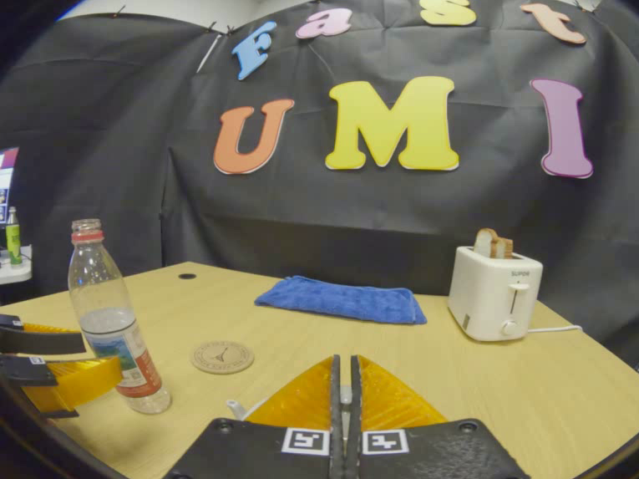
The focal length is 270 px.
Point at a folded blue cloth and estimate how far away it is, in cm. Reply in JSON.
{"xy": [338, 300], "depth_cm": 56.6}
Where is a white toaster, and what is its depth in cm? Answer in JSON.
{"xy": [494, 293], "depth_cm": 38.8}
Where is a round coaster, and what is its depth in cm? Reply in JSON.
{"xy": [222, 358], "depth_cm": 31.6}
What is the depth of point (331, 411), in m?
0.085
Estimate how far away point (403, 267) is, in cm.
67.2
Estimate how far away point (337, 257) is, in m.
0.719
